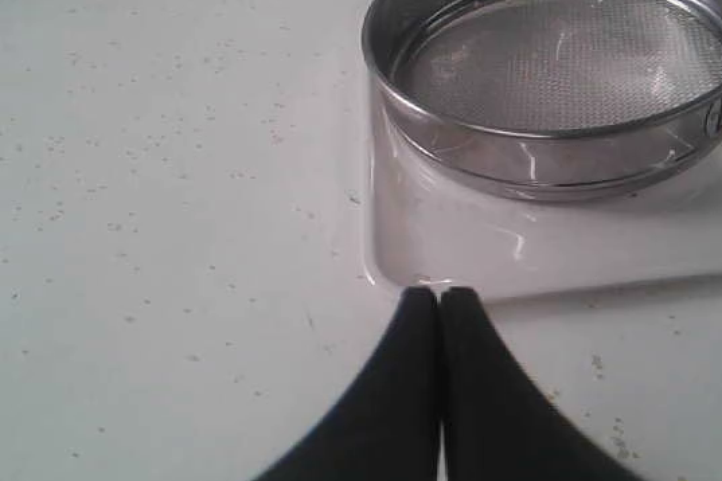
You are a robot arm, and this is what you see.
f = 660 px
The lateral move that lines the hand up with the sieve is 8.4 cm right.
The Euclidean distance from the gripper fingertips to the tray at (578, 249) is 19.0 cm.
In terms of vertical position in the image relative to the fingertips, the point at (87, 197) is further up.
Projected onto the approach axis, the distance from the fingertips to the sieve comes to 29.3 cm.
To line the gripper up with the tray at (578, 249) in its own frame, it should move 6.6 cm right and 7.0 cm down.
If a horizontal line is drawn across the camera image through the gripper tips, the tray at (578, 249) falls above it.
